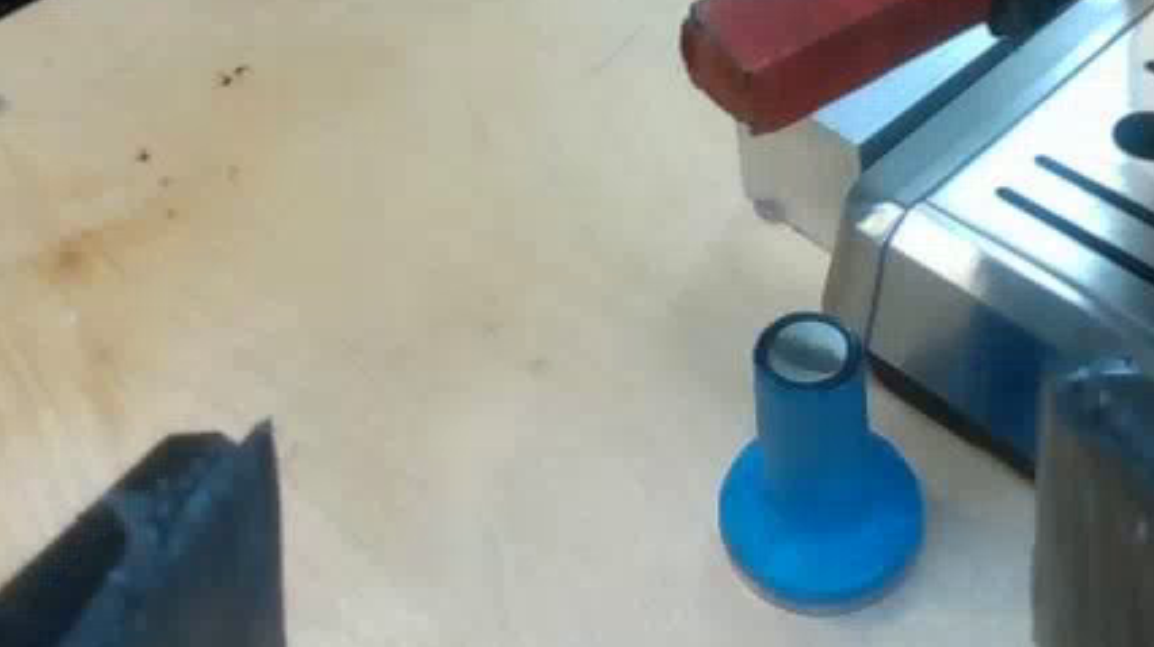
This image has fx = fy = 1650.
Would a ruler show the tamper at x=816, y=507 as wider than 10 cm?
no
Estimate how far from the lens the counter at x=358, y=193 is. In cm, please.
53.5
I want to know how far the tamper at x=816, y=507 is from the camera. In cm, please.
39.2
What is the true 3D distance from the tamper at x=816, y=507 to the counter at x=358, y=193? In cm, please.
20.7
